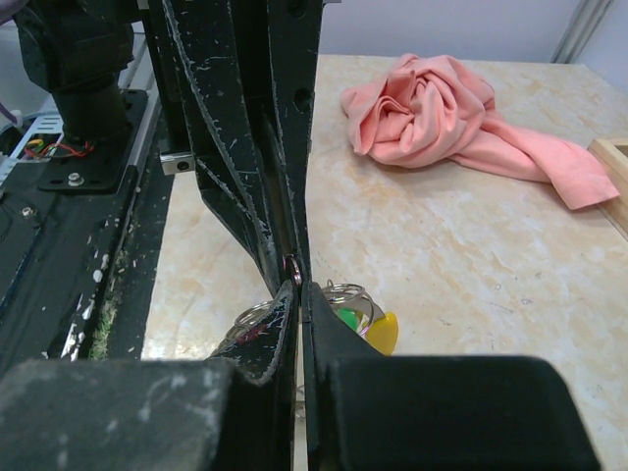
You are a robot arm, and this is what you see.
(1) Please determine how far apart the surface at <151, 356> and the surface at <108, 137> are.
(1) 0.461 metres
(2) 0.264 metres
Solution: 2
(2) If I'm looking through this camera, how far away is the surface at <130, 151>?
(1) 0.604 metres
(2) 0.417 metres
Solution: 2
(3) In terms of distance to the camera, which is greater: the surface at <151, 356> or the surface at <318, 193>?
(1) the surface at <318, 193>
(2) the surface at <151, 356>
Solution: 1
(4) The surface at <179, 191> and the surface at <276, 184>: which is further from the camera?
(1) the surface at <276, 184>
(2) the surface at <179, 191>
Solution: 2
